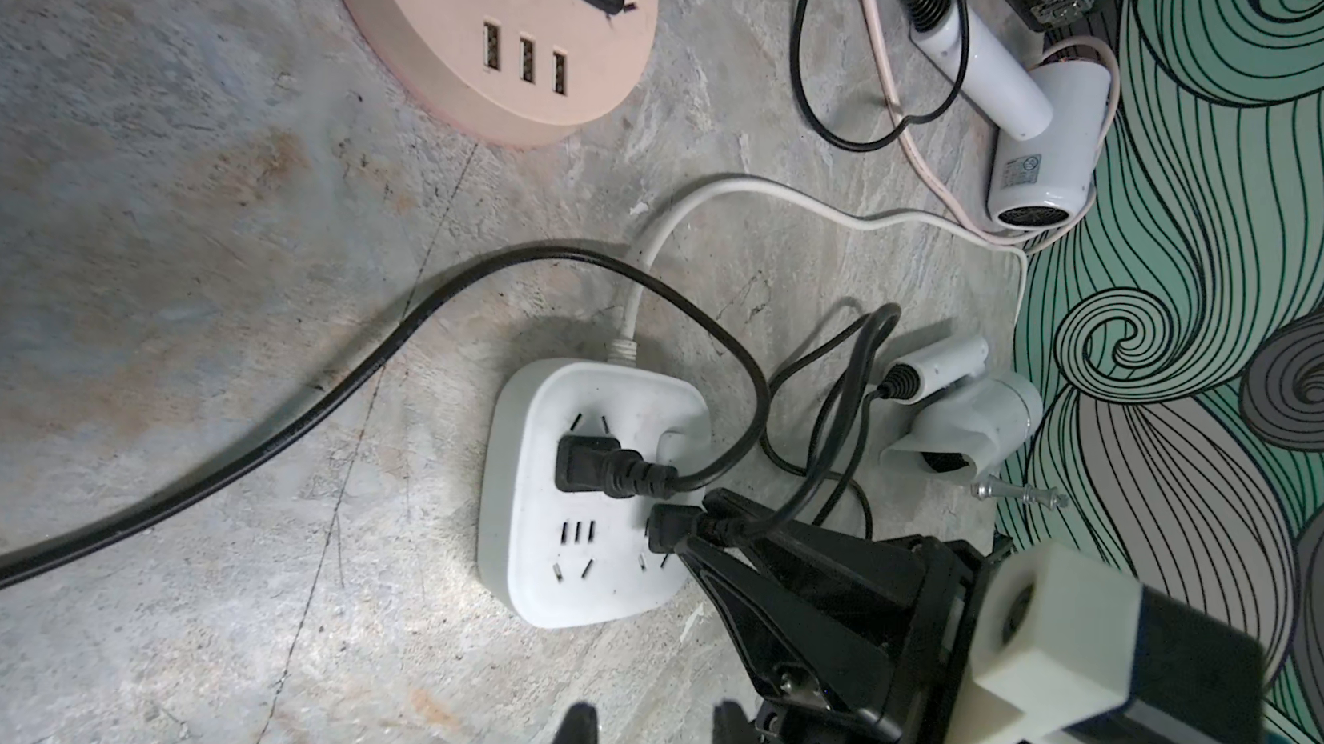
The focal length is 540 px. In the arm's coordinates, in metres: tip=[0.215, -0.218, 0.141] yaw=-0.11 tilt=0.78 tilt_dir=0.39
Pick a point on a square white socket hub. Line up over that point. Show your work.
Square white socket hub: pixel (565, 562)
Spot straight below the gripper: (413, 529)
Gap right in the picture ≈ 0.046 m
Gap up in the picture ≈ -0.014 m
Picture right, in the arm's axes = (cos(yaw), sin(yaw)) = (cos(-0.11), sin(-0.11)) = (0.994, -0.110)
Picture up, in the arm's axes = (-sin(yaw), cos(yaw)) = (0.110, 0.994)
Move = gap right × picture right + gap up × picture up = 0.046 × (0.994, -0.110) + (-0.014) × (0.110, 0.994) = (0.044, -0.019) m
Goal = tip + move = (0.215, -0.218) + (0.044, -0.019) = (0.259, -0.237) m
Length of the move = √(0.044² + (-0.019)²) = 0.048 m
Lined up to begin with (within 0.02 m)? 0.048 ≥ 0.02, so no
